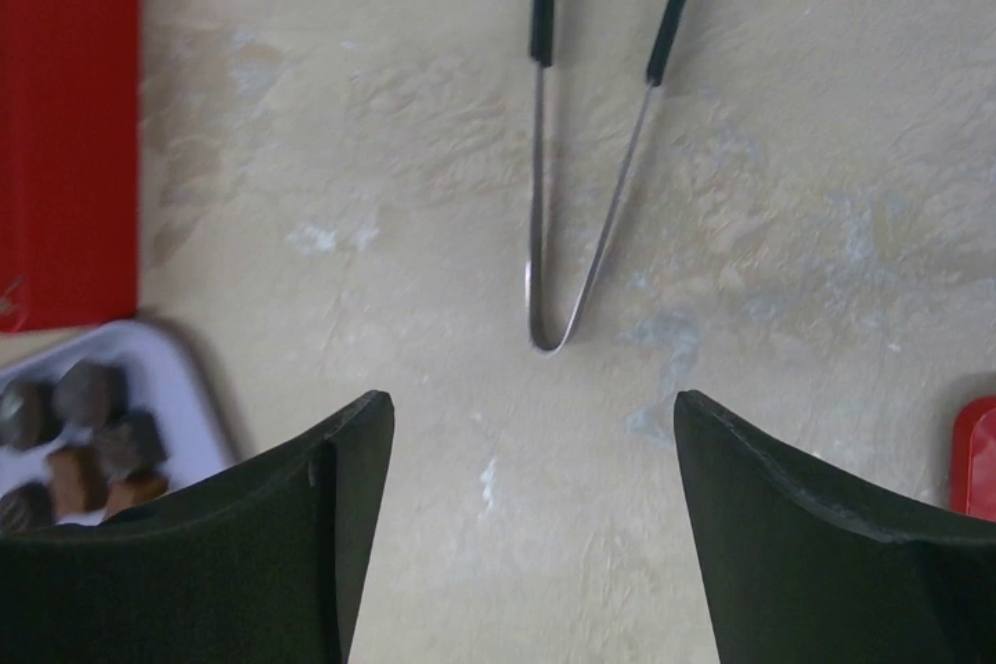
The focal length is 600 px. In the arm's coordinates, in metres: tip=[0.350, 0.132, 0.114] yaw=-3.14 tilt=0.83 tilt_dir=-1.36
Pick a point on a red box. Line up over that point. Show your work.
Red box: pixel (61, 58)
Spot straight below the gripper: (590, 357)
Gap right in the picture ≈ -0.207 m
Gap up in the picture ≈ 0.121 m
Picture right, in the arm's axes = (cos(yaw), sin(yaw)) = (cos(-3.14), sin(-3.14)) = (-1.000, -0.002)
Picture up, in the arm's axes = (-sin(yaw), cos(yaw)) = (0.002, -1.000)
Move = gap right * picture right + gap up * picture up = -0.207 * (-1.000, -0.002) + 0.121 * (0.002, -1.000) = (0.207, -0.121) m
Target = tip + move = (0.350, 0.132) + (0.207, -0.121) = (0.557, 0.011) m
Distance to move = sqrt(0.207^2 + (-0.121)^2) = 0.240 m
Already lined up (within 0.02 m)? 0.240 >= 0.02, so no
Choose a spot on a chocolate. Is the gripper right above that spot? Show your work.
Chocolate: pixel (25, 504)
Spot straight below the gripper: (590, 357)
Gap right in the picture ≈ -0.281 m
Gap up in the picture ≈ -0.079 m
Picture right, in the arm's axes = (cos(yaw), sin(yaw)) = (cos(-3.14), sin(-3.14)) = (-1.000, -0.002)
Picture up, in the arm's axes = (-sin(yaw), cos(yaw)) = (0.002, -1.000)
Move = gap right * picture right + gap up * picture up = -0.281 * (-1.000, -0.002) + (-0.079) * (0.002, -1.000) = (0.281, 0.080) m
Target = tip + move = (0.350, 0.132) + (0.281, 0.080) = (0.631, 0.212) m
Distance to move = sqrt(0.281^2 + 0.080^2) = 0.292 m
Lined up (within 0.02 m)? 0.292 >= 0.02, so no
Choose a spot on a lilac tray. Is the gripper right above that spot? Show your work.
Lilac tray: pixel (126, 345)
Spot straight below the gripper: (590, 357)
Gap right in the picture ≈ -0.224 m
Gap up in the picture ≈ 0.002 m
Picture right, in the arm's axes = (cos(yaw), sin(yaw)) = (cos(-3.14), sin(-3.14)) = (-1.000, -0.002)
Picture up, in the arm's axes = (-sin(yaw), cos(yaw)) = (0.002, -1.000)
Move = gap right * picture right + gap up * picture up = -0.224 * (-1.000, -0.002) + 0.002 * (0.002, -1.000) = (0.224, -0.002) m
Target = tip + move = (0.350, 0.132) + (0.224, -0.002) = (0.574, 0.130) m
Distance to move = sqrt(0.224^2 + (-0.002)^2) = 0.224 m
Lined up (within 0.02 m)? 0.224 >= 0.02, so no
